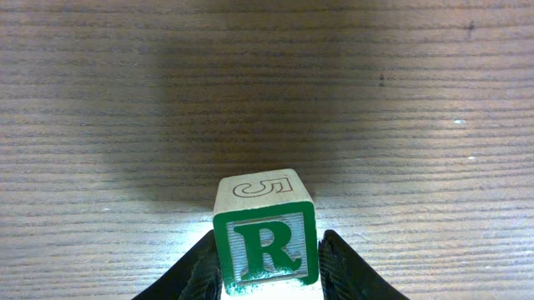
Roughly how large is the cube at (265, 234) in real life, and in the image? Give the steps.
True size ≈ 3.7 cm
Opposite edges: (257, 173), (272, 280)
Size in pixels = sqrt((272 - 257)^2 + (280 - 173)^2) = 108 px
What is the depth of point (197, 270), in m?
0.067
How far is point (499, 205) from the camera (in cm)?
12.2
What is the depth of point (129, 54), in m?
0.092
